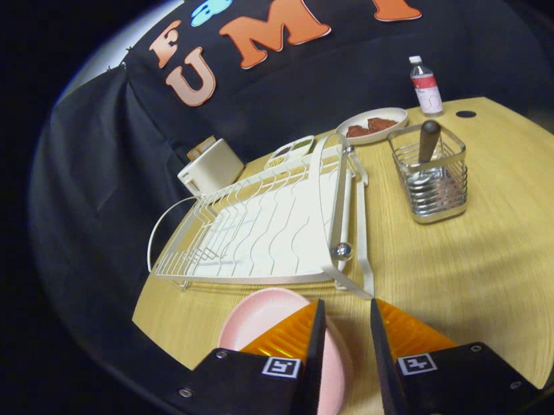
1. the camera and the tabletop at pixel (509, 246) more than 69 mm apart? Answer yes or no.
yes
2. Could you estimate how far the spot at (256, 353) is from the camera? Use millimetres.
85 mm
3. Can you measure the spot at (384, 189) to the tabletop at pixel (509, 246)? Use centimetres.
21.4 cm
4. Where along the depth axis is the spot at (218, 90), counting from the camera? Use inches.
28.7 in
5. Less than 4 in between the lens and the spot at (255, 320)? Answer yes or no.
no
